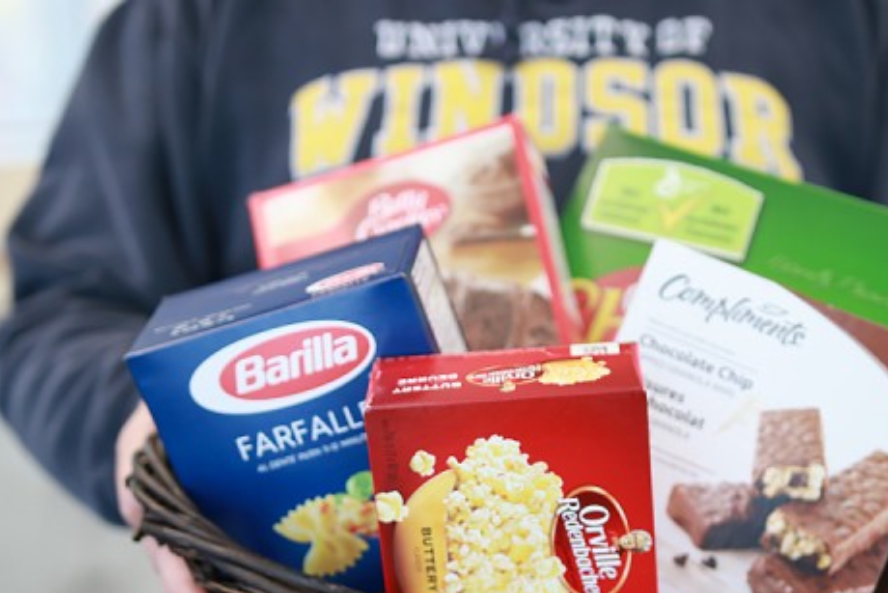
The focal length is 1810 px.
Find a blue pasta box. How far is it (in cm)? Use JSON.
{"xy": [292, 396], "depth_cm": 82.8}
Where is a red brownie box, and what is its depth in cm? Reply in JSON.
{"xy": [458, 223], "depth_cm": 96.4}
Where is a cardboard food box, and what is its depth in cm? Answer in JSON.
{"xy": [759, 240], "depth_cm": 95.9}
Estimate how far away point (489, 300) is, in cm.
94.8
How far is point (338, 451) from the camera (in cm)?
83.7
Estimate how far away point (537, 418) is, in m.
0.77
